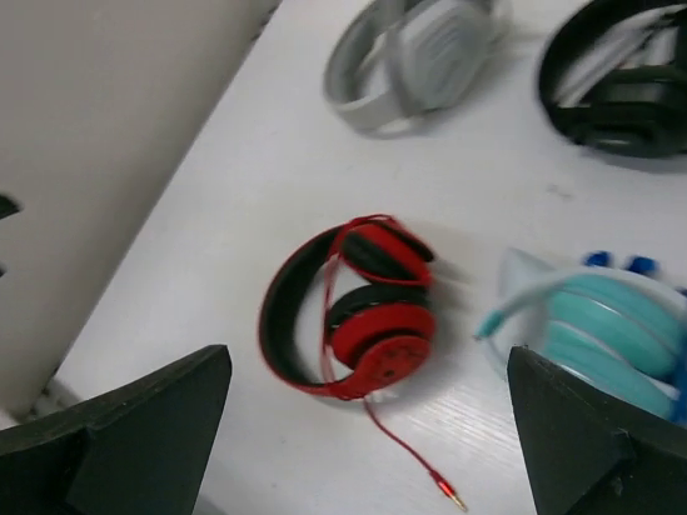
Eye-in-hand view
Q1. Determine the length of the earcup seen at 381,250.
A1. 76 mm

